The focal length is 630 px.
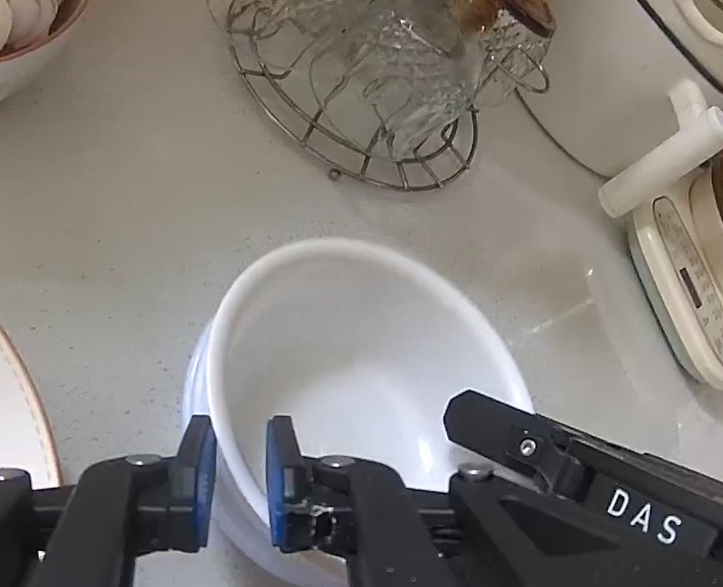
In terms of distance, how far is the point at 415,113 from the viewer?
0.960 feet

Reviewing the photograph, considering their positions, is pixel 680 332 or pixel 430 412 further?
pixel 680 332

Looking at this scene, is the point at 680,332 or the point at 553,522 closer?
the point at 553,522

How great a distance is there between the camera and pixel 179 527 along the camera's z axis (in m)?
0.10

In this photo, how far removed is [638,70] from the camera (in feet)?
1.26

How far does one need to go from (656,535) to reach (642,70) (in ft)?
1.16

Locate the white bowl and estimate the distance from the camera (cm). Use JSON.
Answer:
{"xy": [356, 346], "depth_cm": 22.7}

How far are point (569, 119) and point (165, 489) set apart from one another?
421 mm

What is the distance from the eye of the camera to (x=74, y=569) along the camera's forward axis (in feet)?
0.21

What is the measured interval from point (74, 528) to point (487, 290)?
1.000 feet

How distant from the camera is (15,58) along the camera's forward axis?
0.19 meters

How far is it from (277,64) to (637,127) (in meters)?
0.26

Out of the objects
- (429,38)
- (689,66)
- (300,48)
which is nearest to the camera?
(429,38)

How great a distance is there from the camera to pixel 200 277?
267mm

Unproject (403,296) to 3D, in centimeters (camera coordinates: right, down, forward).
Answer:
(1.5, 0.1, 22.0)

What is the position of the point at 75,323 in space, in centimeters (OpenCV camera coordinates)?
(-11.2, 1.2, 23.0)

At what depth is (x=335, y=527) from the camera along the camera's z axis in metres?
0.10

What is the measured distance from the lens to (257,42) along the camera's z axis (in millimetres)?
331
